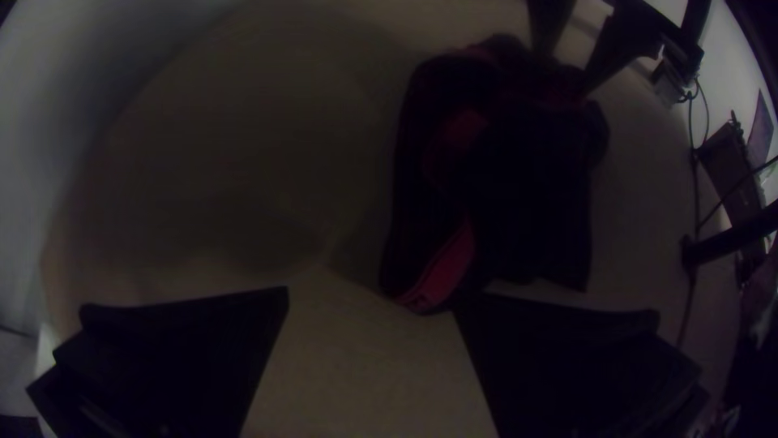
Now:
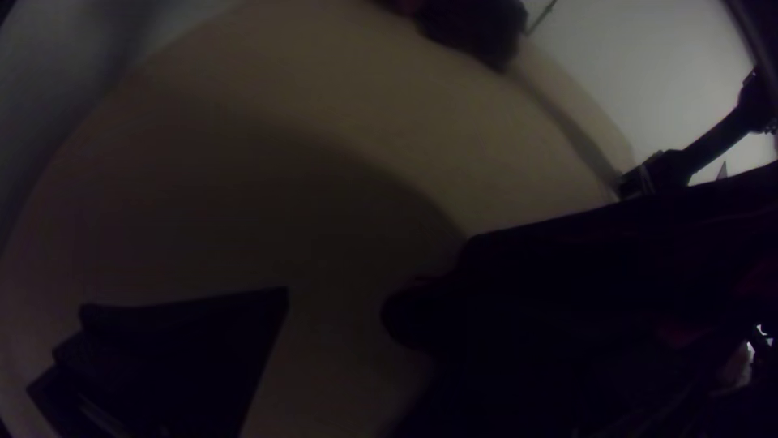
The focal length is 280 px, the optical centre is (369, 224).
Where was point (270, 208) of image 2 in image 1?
[374, 31]
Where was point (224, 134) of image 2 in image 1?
[342, 9]
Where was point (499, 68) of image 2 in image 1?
out of view
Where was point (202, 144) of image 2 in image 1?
[328, 13]
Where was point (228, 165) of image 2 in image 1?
[347, 18]
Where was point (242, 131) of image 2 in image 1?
[353, 8]
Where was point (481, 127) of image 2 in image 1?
[511, 14]
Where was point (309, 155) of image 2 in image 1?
[397, 14]
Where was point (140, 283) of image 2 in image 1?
[281, 65]
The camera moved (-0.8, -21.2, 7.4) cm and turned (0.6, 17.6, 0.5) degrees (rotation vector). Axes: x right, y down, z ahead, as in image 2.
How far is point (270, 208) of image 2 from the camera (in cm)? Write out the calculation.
In image 1: (374, 31)
Lens distortion: too large to triangulate
Estimated depth ≈ 19.0 cm
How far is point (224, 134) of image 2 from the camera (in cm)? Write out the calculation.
In image 1: (342, 9)
Lens distortion: too large to triangulate
Estimated depth ≈ 20.0 cm
